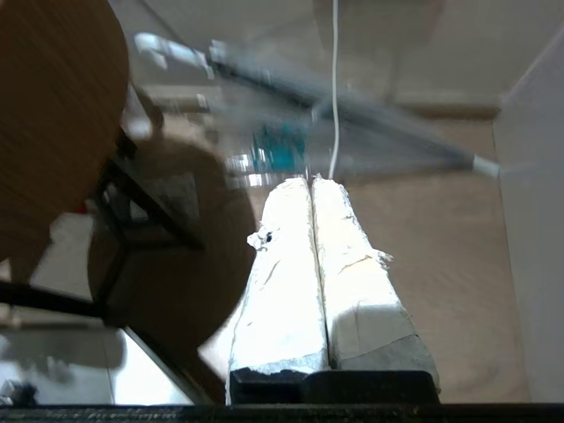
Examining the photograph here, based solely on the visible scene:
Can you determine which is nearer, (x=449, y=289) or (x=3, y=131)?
(x=3, y=131)

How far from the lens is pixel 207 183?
830 millimetres

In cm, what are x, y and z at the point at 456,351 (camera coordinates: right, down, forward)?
(33.2, 26.8, 71.9)

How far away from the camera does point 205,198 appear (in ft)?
2.69

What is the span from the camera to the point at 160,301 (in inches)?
29.70

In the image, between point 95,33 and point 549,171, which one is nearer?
point 95,33

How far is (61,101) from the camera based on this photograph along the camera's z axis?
0.923 ft

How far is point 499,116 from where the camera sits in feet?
2.70

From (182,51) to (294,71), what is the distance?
199 mm

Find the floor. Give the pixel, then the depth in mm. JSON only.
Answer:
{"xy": [445, 265], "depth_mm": 765}

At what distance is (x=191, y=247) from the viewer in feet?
2.52

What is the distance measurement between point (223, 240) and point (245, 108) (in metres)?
0.27

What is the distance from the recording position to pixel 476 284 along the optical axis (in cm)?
75.3

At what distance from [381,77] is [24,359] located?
75.8cm

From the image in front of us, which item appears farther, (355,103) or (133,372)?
(355,103)

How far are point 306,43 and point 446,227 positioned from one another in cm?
46.1

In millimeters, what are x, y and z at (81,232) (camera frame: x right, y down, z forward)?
(-434, 45, 804)

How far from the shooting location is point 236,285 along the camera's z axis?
759mm
